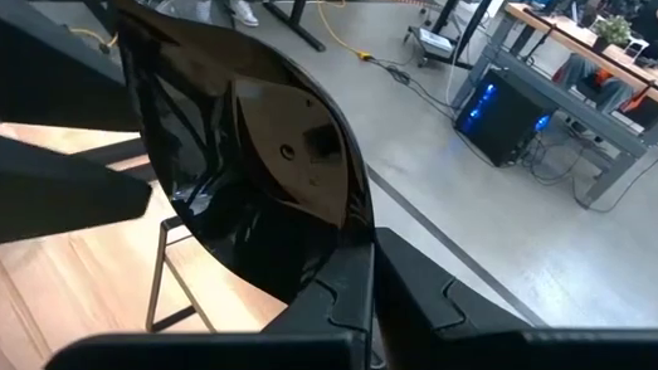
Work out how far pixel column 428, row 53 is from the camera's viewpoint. Close to 3.4 meters.
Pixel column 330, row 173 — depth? About 0.1 meters.
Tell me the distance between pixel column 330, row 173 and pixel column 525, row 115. The distance is about 2.7 meters.
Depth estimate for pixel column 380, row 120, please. About 2.7 meters from the camera.
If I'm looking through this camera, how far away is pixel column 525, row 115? 2.5 meters, roughly.
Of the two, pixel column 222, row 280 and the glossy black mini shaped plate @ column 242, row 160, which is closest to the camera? That would be the glossy black mini shaped plate @ column 242, row 160.
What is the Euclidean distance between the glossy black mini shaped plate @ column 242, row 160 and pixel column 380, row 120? Roughly 2.6 meters in a straight line.
